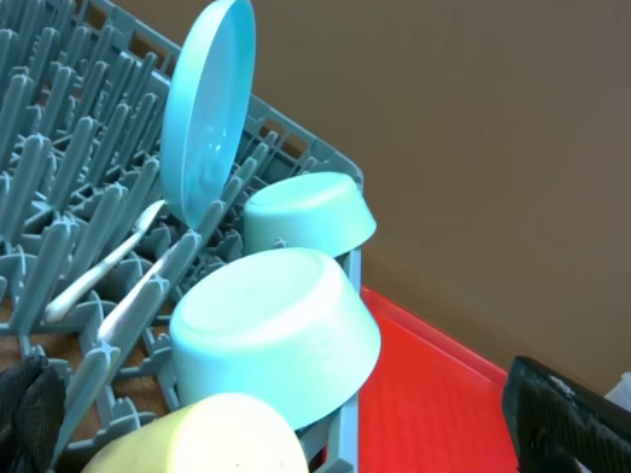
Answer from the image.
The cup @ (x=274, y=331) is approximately 4.1 inches in width.
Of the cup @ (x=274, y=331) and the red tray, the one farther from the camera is the red tray.
